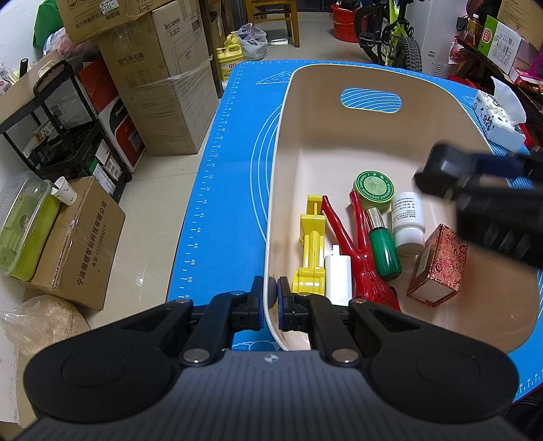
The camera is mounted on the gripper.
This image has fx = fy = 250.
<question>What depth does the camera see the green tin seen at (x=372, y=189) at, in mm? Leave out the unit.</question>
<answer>271</answer>
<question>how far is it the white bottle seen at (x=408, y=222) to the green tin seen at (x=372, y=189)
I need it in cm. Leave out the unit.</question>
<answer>6.0</answer>
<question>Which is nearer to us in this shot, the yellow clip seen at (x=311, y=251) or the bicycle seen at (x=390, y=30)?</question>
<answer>yellow clip</answer>
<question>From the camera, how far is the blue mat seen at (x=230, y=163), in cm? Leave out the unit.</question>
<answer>33.6</answer>
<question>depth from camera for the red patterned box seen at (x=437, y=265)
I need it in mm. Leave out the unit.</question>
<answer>184</answer>
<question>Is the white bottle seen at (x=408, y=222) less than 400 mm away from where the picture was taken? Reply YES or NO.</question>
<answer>YES</answer>
